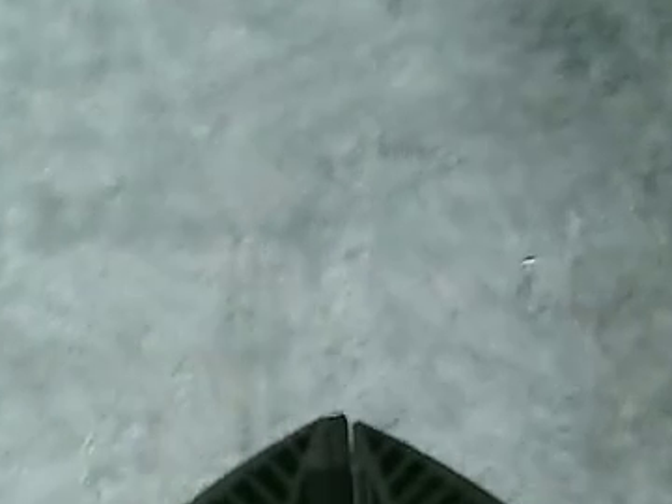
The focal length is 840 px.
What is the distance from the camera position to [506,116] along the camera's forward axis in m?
0.23

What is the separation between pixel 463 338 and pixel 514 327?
1.5 centimetres

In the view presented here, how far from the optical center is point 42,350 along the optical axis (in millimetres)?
254

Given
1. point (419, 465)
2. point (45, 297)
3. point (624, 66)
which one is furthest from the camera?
point (45, 297)

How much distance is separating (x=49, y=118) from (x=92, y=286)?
0.05m

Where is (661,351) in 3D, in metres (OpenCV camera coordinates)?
(0.093, 0.028, 0.233)

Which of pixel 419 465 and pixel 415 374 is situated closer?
pixel 419 465

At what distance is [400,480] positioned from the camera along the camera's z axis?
0.378ft

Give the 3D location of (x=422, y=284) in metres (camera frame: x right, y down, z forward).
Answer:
(0.025, 0.009, 0.238)

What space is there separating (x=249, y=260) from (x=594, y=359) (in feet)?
0.34

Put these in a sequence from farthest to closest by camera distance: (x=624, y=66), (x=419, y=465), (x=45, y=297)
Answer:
(x=45, y=297) > (x=624, y=66) > (x=419, y=465)

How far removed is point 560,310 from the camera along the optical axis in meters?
0.23

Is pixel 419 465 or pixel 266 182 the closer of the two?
pixel 419 465

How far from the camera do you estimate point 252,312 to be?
24.4cm

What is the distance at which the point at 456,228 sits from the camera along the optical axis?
0.23 m

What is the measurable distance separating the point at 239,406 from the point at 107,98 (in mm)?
95

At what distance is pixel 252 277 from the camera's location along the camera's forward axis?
24.3 cm

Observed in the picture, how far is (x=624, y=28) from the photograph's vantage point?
225 mm

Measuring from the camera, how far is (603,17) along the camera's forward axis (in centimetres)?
22.5

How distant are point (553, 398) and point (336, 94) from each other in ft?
0.35

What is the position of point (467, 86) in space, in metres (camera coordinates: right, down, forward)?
(0.036, -0.045, 0.231)

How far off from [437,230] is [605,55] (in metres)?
0.07

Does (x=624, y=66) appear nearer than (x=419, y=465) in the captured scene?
No
